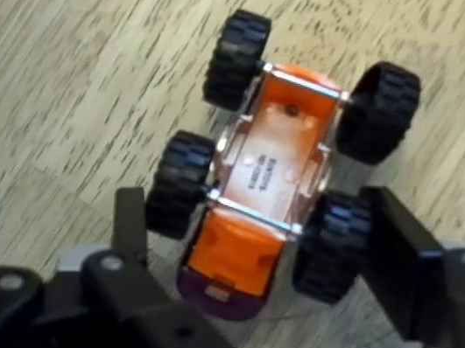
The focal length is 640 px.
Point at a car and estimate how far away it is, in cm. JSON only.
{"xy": [243, 202], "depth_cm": 16.7}
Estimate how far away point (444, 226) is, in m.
0.19
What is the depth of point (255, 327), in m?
0.20
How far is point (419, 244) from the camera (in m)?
0.13
